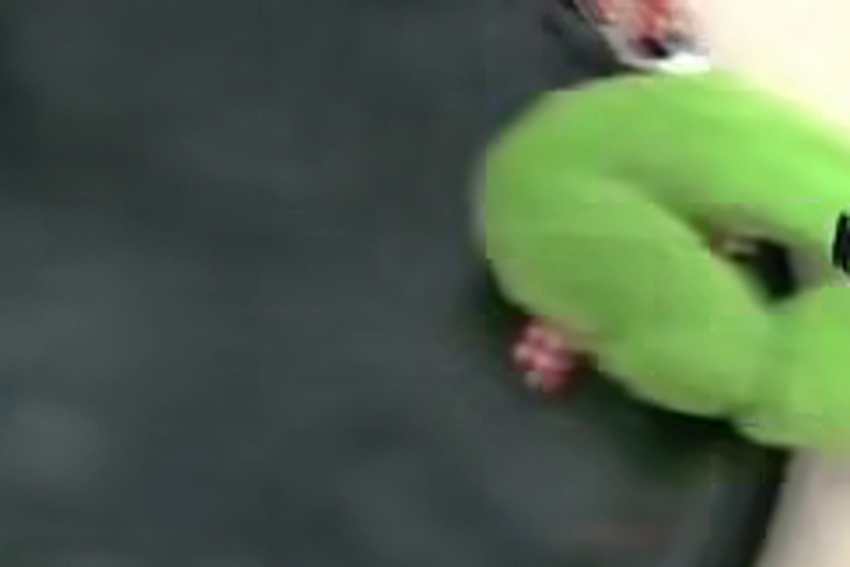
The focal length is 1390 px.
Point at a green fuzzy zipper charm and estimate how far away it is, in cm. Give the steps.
Position in the image: (624, 197)
Edge pixels: (655, 400), (765, 93)
Apparent span = √((765 − 655)² + (400 − 93)²) = 326 px
Real span ≈ 5.3 cm
Distance = focal length × real span / apparent span = 1390 × 5.3 / 326 = 22.6 cm
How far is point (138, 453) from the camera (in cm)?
21.7
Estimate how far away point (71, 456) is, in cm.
21.6
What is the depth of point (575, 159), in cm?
21.3
